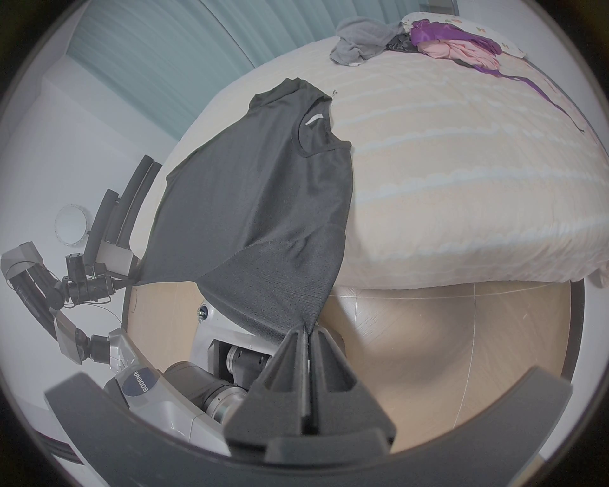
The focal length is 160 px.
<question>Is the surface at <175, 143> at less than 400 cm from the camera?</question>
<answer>yes</answer>
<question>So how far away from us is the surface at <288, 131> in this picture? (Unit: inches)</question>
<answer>approximately 10.1 in</answer>
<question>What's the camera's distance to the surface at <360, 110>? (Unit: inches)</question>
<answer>approximately 8.6 in</answer>
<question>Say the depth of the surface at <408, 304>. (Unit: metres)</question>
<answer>approximately 0.446 m</answer>
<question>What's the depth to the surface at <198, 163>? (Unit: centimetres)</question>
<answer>approximately 40.8 cm</answer>
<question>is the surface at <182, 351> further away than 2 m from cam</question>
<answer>no</answer>
